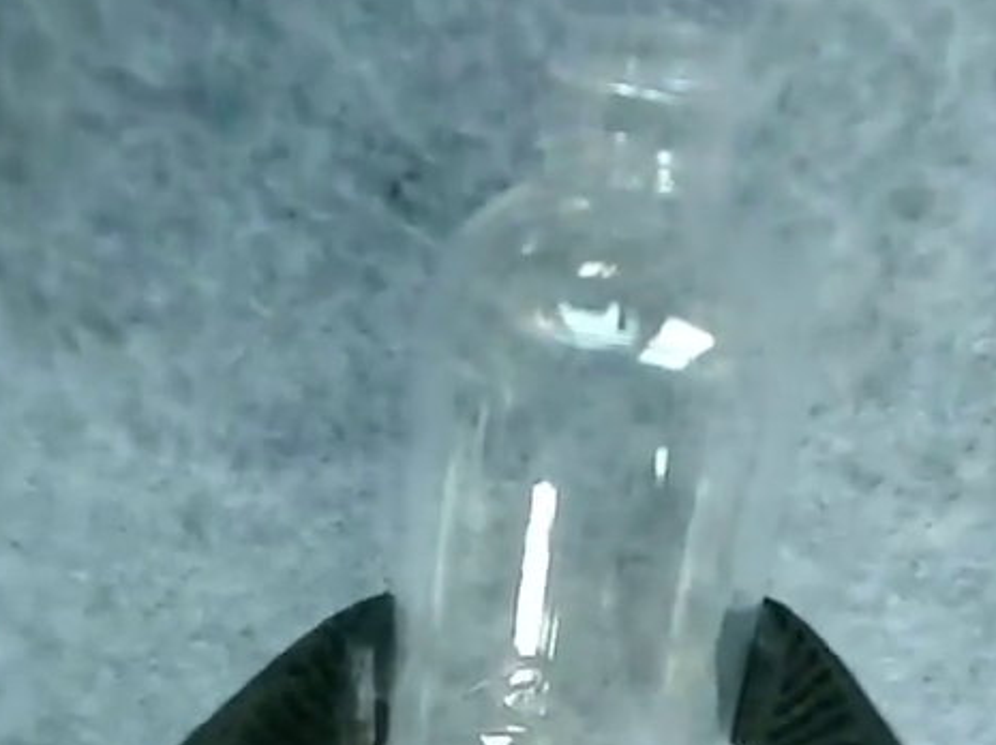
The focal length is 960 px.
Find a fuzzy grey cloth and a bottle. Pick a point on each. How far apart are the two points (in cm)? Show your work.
Fuzzy grey cloth: pixel (157, 176), depth ~ 11.4 cm
Bottle: pixel (602, 416), depth ~ 11.9 cm
Offset across the image ~ 6.0 cm
Depth offset = 11.9 - 11.4 = 0.5 cm
Distance = sqrt(offset across the image**2 + depth offset**2) = sqrt(6.0**2 + 0.5**2) = 6.0 cm
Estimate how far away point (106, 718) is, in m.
0.150
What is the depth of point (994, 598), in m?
0.133
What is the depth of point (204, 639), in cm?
14.3
